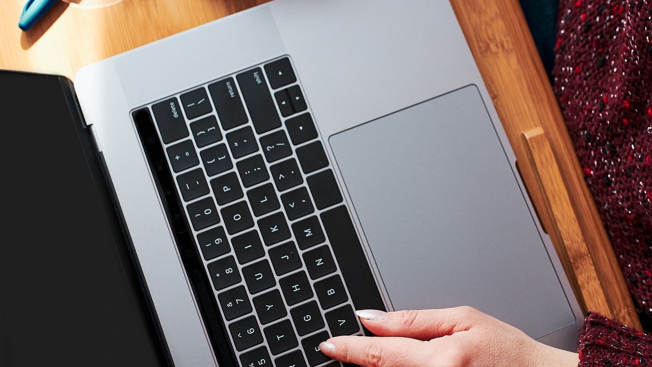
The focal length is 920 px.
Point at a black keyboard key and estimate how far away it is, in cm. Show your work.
Pixel: (352, 259)
Endpoints: (330, 208), (372, 309)
Size in the image = √((372 − 330)² + (309 − 208)²) = 109 px
Actual size ≈ 6.2 cm
Depth = focal length × actual size / size in the image = 920 × 6.2 / 109 = 52.3 cm
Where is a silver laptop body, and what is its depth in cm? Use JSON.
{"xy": [408, 241], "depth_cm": 52.9}
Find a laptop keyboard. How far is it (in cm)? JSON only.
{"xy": [275, 284], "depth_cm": 51.8}
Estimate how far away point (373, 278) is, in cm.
52.6
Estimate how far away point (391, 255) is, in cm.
52.8
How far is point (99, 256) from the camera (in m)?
0.487
